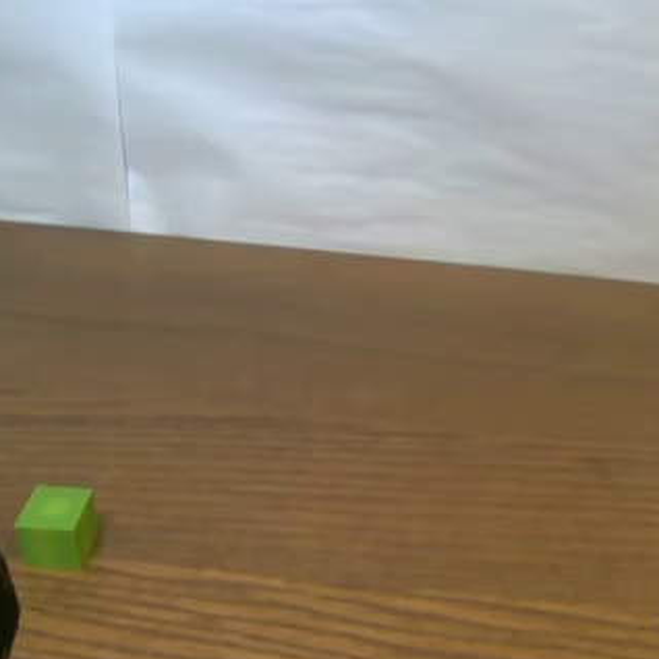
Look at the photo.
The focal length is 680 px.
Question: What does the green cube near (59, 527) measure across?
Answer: 3.4 centimeters

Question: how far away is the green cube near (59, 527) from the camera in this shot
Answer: 29.5 centimeters

